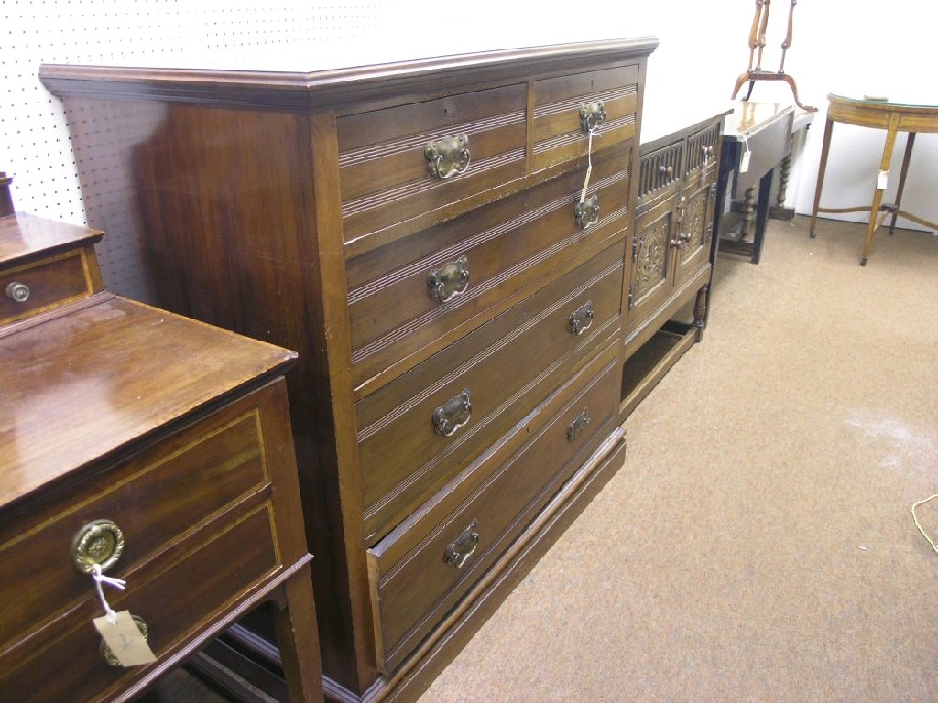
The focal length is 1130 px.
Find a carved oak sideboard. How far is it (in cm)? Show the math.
Pixel: (671, 251)
Opposite edges: (627, 415), (694, 122)
Size in the image = √((694 - 627)² + (415 - 122)²) = 301 px
True size ≈ 92.0 cm
Distance from the camera = focal length × true size / size in the image = 1130 × 92.0 / 301 = 345.4 cm
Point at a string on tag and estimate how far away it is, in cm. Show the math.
Pixel: (588, 162)
Opposite edges: (582, 201), (594, 128)
Size in the image = √((594 - 582)² + (201 - 128)²) = 74 px
True size ≈ 16.4 cm
Distance from the camera = focal length × true size / size in the image = 1130 × 16.4 / 74 = 250.4 cm
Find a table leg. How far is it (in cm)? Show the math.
Pixel: (879, 189)
Opposite edges: (862, 264), (896, 114)
Size in the image = √((896 - 862)² + (264 - 114)²) = 154 px
True size ≈ 60.5 cm
Distance from the camera = focal length × true size / size in the image = 1130 × 60.5 / 154 = 443.9 cm
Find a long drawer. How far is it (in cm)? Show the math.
Pixel: (484, 513)
Opposite edges: (377, 649), (619, 367)
Size in the image = √((619 - 377)² + (649 - 367)²) = 372 px
True size ≈ 82.0 cm
Distance from the camera = focal length × true size / size in the image = 1130 × 82.0 / 372 = 249.1 cm
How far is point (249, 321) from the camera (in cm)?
210.1
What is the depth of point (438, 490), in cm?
235.0
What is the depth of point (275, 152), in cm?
194.9
